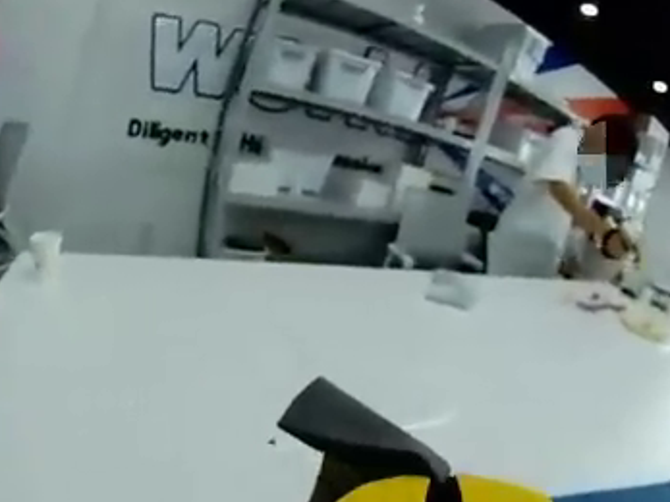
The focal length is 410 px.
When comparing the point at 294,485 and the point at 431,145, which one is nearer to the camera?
the point at 294,485

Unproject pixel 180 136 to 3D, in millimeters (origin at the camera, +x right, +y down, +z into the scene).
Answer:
(-985, -699, 2346)

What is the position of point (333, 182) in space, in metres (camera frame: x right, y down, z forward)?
(-0.023, -0.433, 2.598)

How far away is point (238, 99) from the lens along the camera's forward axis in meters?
1.83

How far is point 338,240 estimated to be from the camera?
9.422ft

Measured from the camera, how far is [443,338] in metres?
0.78

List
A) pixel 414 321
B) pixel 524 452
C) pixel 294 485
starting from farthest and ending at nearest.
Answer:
1. pixel 414 321
2. pixel 524 452
3. pixel 294 485

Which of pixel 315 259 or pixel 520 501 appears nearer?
pixel 520 501

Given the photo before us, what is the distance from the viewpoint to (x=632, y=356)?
851mm

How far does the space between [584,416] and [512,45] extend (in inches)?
101.67

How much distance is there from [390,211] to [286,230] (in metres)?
0.71

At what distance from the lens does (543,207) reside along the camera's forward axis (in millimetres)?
1515

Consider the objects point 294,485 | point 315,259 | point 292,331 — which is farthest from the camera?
point 315,259

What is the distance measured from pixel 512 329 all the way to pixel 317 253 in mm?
2023

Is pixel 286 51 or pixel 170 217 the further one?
pixel 170 217

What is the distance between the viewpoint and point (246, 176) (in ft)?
6.68

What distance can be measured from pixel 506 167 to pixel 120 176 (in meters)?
3.08

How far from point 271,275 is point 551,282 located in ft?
3.69

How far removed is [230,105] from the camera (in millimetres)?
2354

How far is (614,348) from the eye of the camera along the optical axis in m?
0.89

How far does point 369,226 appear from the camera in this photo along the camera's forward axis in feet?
9.44

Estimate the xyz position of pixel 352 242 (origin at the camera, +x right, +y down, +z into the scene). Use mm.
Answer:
(122, -61, 2915)

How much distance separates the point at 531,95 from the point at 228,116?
2103mm
